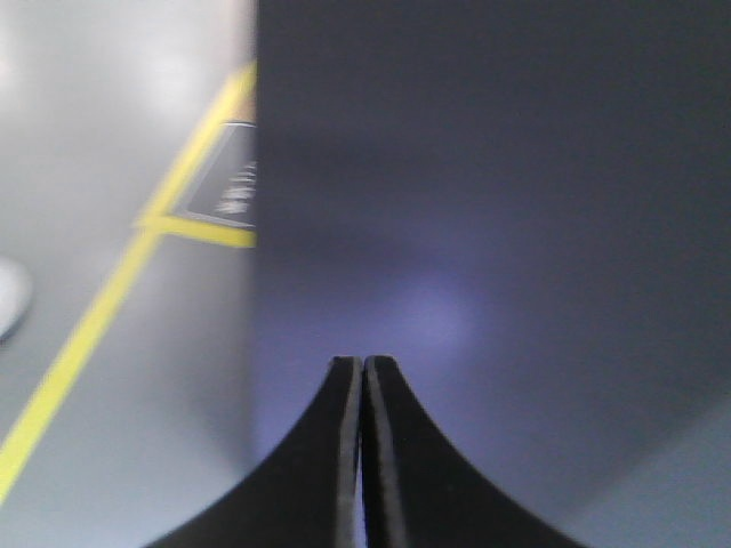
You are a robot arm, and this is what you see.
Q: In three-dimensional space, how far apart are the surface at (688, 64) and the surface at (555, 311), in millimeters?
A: 214 millimeters
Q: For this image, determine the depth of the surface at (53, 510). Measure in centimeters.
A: 101 centimeters
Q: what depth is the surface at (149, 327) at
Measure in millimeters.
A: 1245 millimeters
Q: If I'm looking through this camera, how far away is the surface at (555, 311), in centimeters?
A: 45 centimeters
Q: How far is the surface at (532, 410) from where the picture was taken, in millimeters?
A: 577 millimeters
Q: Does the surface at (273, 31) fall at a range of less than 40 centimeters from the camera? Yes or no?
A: yes
